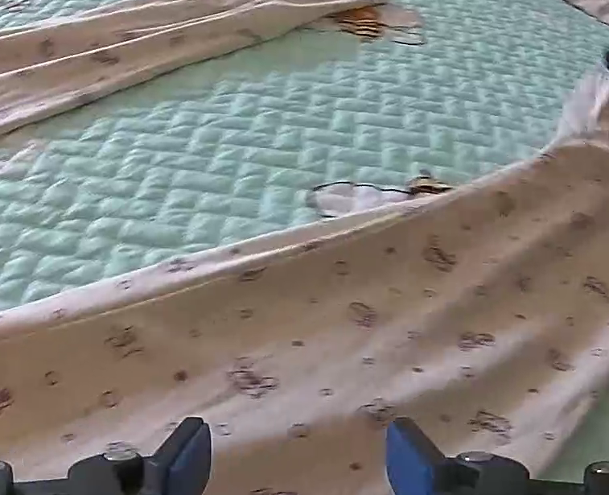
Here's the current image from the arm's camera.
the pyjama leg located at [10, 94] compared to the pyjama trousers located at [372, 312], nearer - the pyjama trousers
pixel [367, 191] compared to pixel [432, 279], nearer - pixel [432, 279]
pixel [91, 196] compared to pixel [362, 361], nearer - pixel [362, 361]
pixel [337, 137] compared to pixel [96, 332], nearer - pixel [96, 332]
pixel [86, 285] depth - 0.24 m
